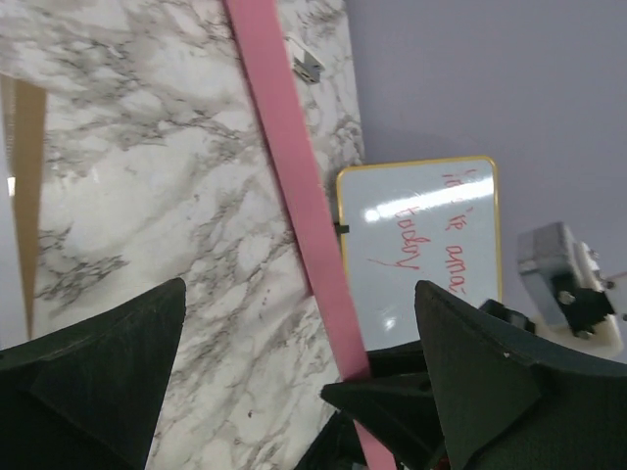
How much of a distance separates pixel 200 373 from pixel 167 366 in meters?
0.309

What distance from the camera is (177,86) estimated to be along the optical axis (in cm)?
39.0

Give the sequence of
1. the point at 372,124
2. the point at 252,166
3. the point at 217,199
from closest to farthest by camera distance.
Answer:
the point at 217,199 < the point at 252,166 < the point at 372,124

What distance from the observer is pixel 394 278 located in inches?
26.19

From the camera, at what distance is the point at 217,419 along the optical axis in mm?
433

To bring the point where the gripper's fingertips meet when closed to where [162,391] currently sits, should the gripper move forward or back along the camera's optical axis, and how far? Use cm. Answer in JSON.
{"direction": "back", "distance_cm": 2.3}

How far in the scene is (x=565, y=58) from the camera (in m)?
0.614

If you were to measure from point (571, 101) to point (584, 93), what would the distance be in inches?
0.76

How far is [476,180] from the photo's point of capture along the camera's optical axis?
0.656 meters

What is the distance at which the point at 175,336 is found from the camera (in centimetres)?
13.9

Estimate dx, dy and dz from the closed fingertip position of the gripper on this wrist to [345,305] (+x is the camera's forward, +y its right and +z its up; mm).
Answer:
(84, 24, -21)

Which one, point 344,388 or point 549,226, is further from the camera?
point 344,388

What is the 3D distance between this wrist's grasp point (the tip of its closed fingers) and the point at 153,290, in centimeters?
5.2

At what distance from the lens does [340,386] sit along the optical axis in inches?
10.15

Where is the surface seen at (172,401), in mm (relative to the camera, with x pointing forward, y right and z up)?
(382, -144, -163)

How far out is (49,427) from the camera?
7.3 cm

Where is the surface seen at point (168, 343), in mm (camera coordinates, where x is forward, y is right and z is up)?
(131, -51, -36)

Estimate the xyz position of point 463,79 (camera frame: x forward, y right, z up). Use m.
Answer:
(0.697, 0.269, 0.293)

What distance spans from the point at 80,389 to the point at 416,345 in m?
0.213

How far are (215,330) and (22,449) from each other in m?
0.374

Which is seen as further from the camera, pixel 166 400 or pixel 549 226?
pixel 166 400

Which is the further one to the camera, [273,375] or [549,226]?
[273,375]

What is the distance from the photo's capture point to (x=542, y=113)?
652 millimetres

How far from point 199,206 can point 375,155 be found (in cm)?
50.0

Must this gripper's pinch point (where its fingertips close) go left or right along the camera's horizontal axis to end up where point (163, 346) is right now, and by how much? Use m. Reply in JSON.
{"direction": "left", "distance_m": 0.044}

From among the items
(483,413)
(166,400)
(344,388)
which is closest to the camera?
(483,413)

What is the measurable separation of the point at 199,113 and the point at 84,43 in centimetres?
12.3
